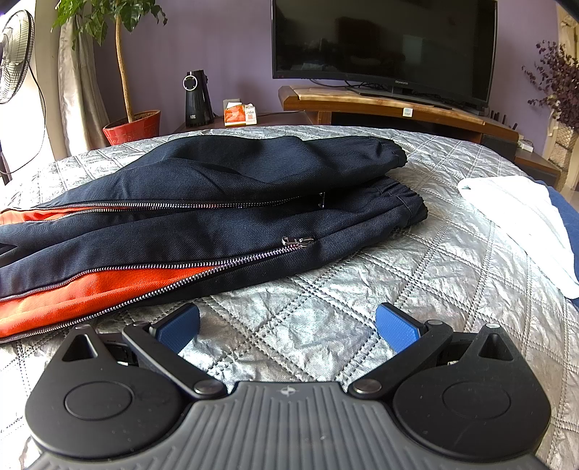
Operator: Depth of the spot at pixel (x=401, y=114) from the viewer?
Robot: ~850 mm
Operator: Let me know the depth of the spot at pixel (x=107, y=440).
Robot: ~34 mm
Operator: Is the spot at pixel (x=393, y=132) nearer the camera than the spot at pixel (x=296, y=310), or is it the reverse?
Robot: The spot at pixel (x=296, y=310)
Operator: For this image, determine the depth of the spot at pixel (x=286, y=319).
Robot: ~147 mm
